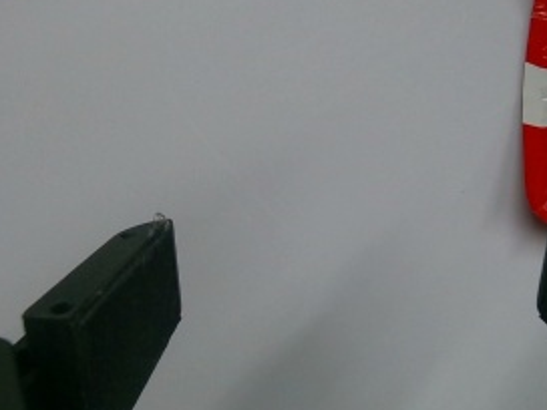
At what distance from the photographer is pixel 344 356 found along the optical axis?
150mm

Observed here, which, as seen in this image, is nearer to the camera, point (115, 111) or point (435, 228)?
point (435, 228)

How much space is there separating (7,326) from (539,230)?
212 millimetres

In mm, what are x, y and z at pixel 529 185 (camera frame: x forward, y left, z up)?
(174, -108, 8)

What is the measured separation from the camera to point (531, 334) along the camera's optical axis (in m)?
0.148

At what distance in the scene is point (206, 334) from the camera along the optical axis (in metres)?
0.159

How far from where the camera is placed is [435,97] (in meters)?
0.229

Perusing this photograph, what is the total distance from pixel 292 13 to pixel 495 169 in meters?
0.169

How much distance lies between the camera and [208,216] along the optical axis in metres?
0.191

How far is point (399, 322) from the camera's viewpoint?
0.155 m

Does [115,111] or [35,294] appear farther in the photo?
[115,111]

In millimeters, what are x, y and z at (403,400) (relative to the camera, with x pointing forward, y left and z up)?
(139, -43, -65)

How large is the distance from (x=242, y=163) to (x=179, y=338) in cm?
8.6

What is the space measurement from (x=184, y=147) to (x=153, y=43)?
9.5 centimetres

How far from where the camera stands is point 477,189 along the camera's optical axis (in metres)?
0.189

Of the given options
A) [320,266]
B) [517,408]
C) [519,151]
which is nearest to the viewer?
[517,408]

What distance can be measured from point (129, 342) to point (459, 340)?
0.118 meters

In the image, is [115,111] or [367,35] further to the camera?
[367,35]

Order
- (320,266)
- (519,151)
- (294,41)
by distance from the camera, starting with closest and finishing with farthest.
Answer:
(320,266)
(519,151)
(294,41)

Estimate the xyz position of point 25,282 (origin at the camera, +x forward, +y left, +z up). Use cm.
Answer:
(17.8, 9.6, -3.0)

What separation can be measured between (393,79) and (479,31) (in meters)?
0.078

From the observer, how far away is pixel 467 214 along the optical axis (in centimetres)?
18.2

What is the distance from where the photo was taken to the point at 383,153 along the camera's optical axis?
0.207 metres
